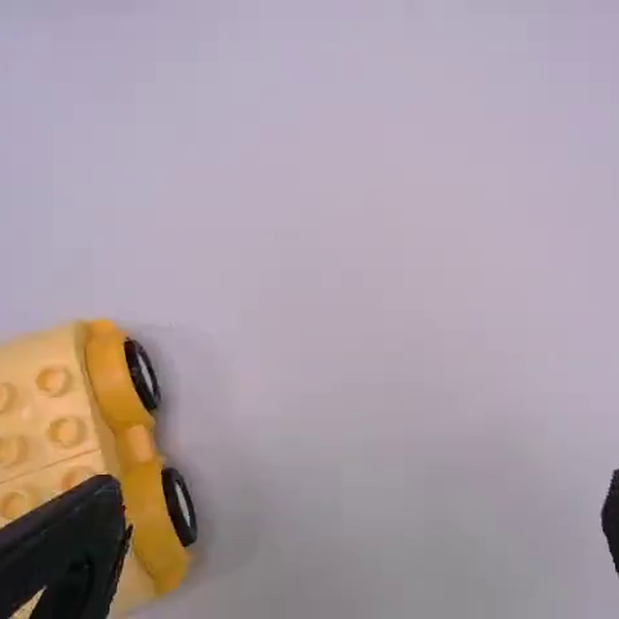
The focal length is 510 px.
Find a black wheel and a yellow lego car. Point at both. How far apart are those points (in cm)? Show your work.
Black wheel: pixel (177, 495), depth ≈ 16.5 cm
Yellow lego car: pixel (50, 406), depth ≈ 15.2 cm
Gap in the image plane ≈ 4.6 cm
Depth gap = 16.5 - 15.2 = 1.3 cm
Distance = √(gap in the image plane² + depth gap²) = √(4.6² + 1.3²) = 4.8 cm
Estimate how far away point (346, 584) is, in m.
0.186
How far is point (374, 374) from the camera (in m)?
0.211
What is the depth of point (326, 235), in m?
0.227
